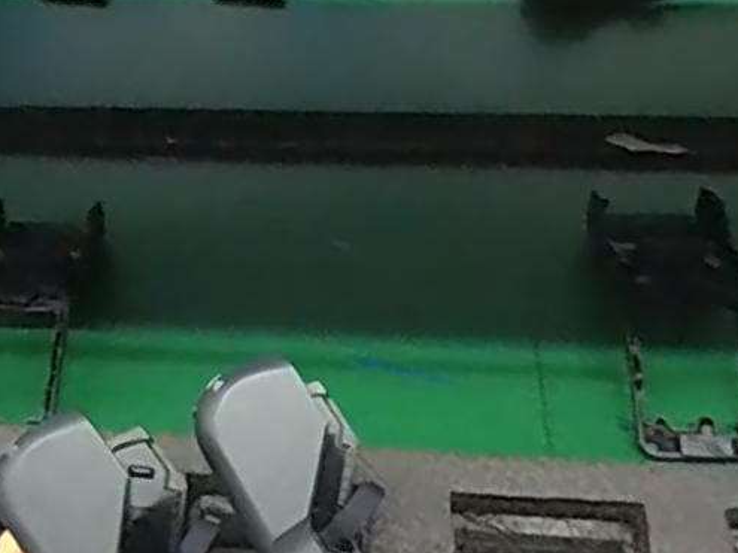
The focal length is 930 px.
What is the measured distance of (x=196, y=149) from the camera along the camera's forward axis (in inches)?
27.06

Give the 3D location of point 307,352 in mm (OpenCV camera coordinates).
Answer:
(-37, 46, 564)

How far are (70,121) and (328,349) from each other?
291 mm

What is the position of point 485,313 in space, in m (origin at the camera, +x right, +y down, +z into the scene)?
(0.083, 0.027, 0.687)

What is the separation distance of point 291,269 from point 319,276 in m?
0.02

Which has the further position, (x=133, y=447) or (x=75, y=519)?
(x=133, y=447)

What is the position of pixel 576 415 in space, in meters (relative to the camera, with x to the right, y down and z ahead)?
(0.117, 0.079, 0.550)

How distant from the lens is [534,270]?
683 mm

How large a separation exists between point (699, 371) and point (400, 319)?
0.691 ft

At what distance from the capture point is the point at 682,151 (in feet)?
2.23

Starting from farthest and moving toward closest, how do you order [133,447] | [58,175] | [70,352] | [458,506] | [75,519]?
1. [58,175]
2. [70,352]
3. [458,506]
4. [133,447]
5. [75,519]

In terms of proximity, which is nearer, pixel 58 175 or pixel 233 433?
pixel 233 433

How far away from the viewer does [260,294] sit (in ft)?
2.27

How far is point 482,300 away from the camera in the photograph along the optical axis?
0.69m

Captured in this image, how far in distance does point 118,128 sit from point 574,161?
335 mm

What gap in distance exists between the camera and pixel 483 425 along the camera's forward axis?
55.1cm

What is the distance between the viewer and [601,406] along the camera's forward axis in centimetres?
55.1

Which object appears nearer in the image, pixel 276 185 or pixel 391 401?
pixel 391 401

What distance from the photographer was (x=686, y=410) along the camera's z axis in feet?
1.80

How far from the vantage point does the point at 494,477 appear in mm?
422

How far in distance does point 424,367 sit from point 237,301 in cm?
18.0

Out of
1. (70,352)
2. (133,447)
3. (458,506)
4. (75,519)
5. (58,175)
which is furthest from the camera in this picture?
(58,175)

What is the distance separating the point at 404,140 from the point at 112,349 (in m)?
0.27
